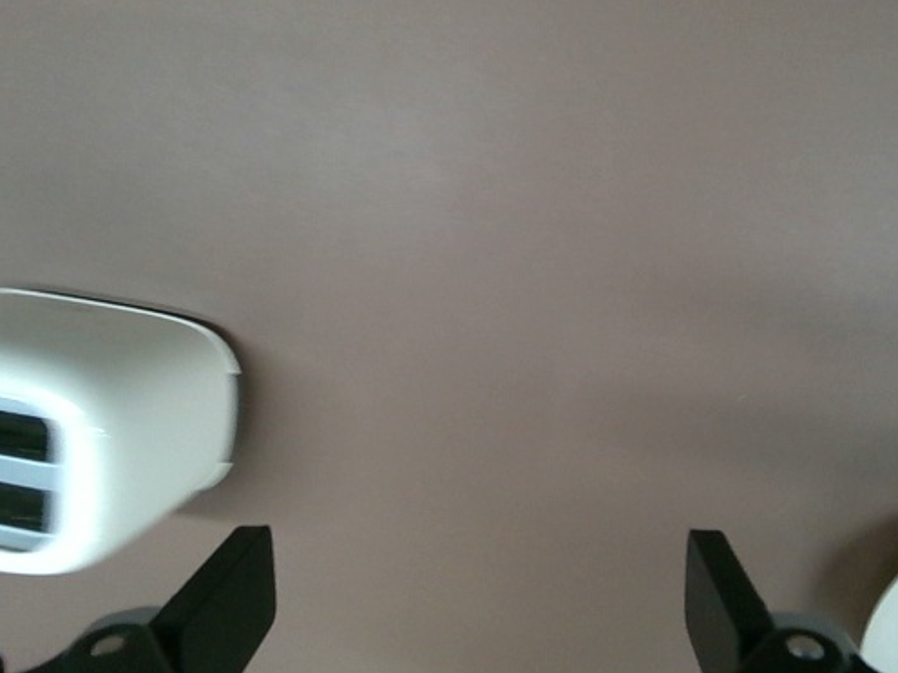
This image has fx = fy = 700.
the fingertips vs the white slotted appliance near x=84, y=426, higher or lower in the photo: Lower.
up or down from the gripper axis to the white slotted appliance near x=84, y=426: Down.
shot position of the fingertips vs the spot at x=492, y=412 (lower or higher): Lower.
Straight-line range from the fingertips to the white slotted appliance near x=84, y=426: 311 mm.
